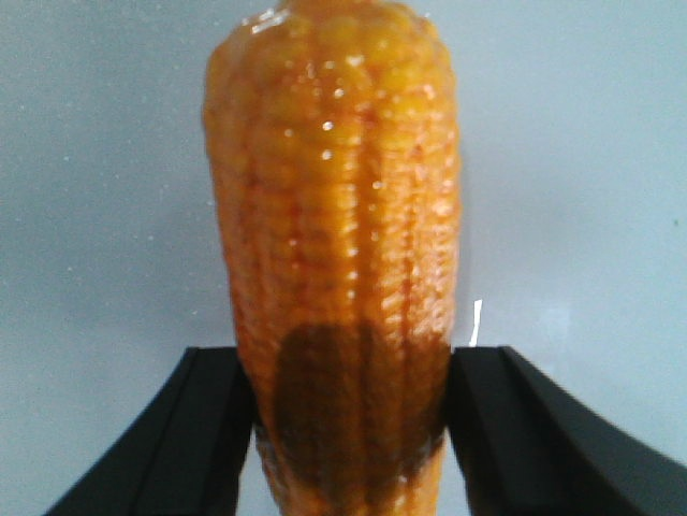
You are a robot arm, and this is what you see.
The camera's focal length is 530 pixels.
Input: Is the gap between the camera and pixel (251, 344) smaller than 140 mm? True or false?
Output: True.
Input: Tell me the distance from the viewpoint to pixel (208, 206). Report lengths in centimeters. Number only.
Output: 12.8
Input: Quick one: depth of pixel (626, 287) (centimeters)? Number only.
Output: 13.5
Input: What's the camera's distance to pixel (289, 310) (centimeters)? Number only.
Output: 9.0
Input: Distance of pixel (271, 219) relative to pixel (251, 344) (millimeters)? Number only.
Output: 27
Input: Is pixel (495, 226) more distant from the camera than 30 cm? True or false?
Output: False.
